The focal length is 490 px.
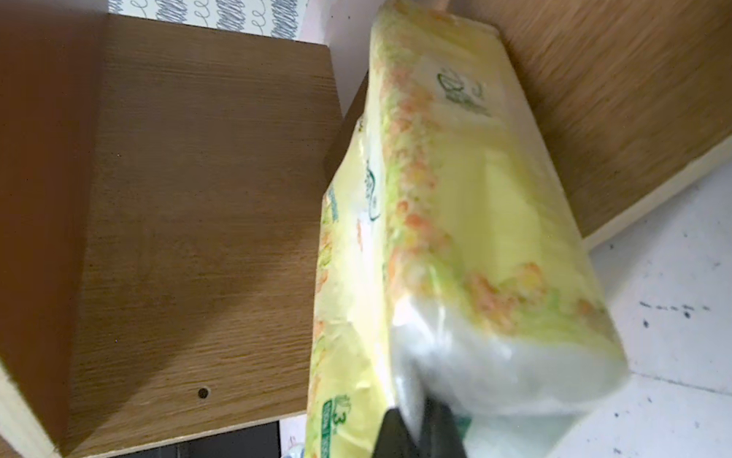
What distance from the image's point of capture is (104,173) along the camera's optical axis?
0.297m

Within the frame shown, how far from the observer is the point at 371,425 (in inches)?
4.58

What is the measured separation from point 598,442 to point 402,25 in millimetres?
144

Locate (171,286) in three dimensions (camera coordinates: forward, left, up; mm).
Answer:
(285, 104, -27)

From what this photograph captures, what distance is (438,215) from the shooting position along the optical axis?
10.2 cm

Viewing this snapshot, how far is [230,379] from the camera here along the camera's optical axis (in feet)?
0.908

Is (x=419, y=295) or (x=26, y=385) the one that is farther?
(x=26, y=385)

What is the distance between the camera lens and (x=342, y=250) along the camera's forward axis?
16.6 centimetres

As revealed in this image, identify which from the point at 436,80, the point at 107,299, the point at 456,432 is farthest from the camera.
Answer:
the point at 107,299

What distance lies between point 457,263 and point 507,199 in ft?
0.078

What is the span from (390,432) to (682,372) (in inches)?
3.85

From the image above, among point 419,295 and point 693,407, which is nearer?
point 419,295

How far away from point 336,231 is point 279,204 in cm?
15.7

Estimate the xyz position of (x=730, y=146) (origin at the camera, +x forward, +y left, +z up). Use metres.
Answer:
(0.105, -0.085, 0.018)

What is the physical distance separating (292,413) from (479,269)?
0.695 ft

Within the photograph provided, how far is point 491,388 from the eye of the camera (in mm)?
90

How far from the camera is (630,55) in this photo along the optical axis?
12.1 cm

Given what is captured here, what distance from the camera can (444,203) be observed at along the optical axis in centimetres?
10.4

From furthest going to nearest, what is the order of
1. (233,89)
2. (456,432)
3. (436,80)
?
(233,89) → (436,80) → (456,432)

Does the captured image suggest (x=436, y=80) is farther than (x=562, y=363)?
Yes

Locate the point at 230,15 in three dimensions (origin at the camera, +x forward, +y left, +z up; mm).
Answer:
(503, 140, 210)

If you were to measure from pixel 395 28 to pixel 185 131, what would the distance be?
21.5 cm

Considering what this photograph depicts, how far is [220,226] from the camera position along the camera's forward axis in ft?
1.010
